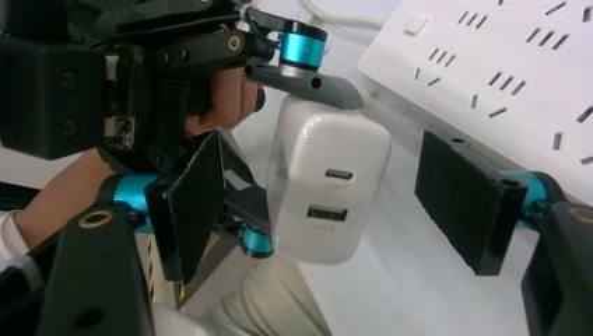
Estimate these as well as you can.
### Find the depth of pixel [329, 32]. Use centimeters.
about 31.5 cm

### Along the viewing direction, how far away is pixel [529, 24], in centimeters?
about 15.1 cm

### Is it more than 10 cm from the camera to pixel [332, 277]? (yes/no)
yes

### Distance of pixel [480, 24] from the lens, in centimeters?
about 17.0 cm

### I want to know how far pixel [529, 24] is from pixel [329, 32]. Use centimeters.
about 19.6 cm

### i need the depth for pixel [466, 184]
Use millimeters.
about 84 mm

